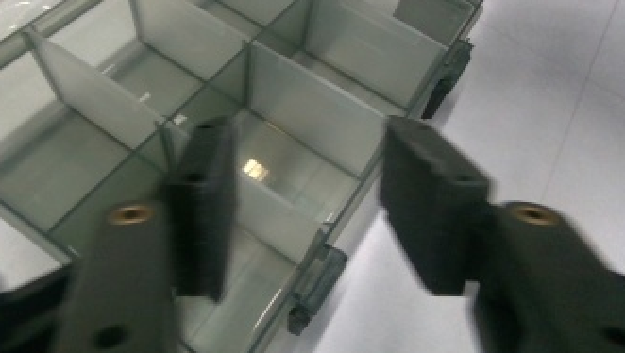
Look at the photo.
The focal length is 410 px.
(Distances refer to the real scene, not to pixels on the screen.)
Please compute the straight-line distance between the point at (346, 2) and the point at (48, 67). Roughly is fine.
About 12 cm.
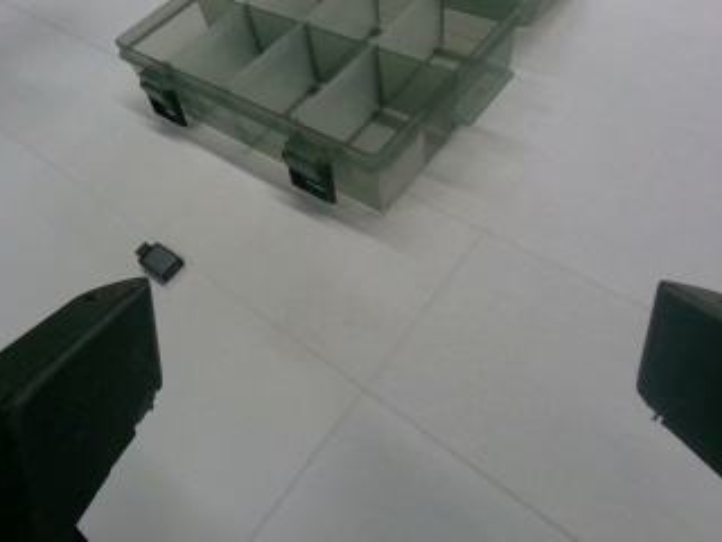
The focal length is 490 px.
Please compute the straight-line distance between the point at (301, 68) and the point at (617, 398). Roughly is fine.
About 23 cm.
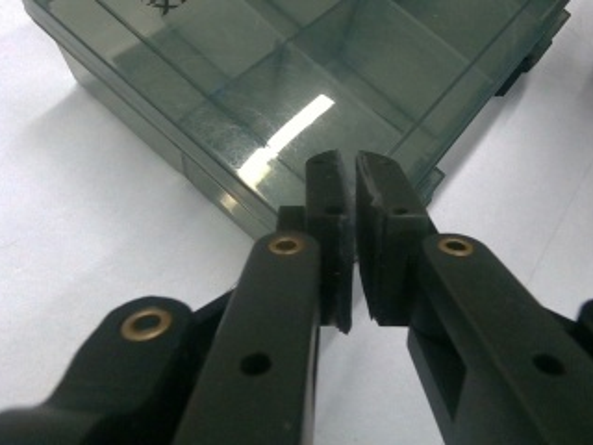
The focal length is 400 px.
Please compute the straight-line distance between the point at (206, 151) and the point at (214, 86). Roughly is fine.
About 2 cm.
